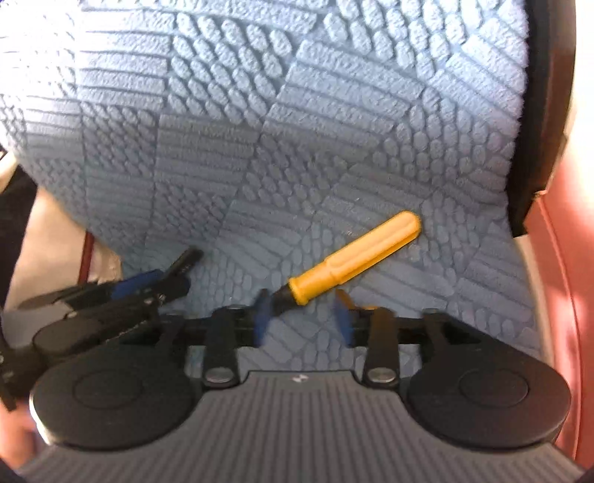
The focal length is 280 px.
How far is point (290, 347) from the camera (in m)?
0.17
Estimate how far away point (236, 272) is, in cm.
20.7
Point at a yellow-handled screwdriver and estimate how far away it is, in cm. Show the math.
Location: (362, 253)
Edge pixels: (337, 250), (353, 277)
Span in pixels = sqrt((353 - 337)^2 + (277 - 250)^2) = 31 px
Actual span ≈ 1.8 cm
Distance from the camera = focal length * actual span / span in pixels = 280 * 1.8 / 31 = 16.3 cm
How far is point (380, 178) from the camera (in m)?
0.17
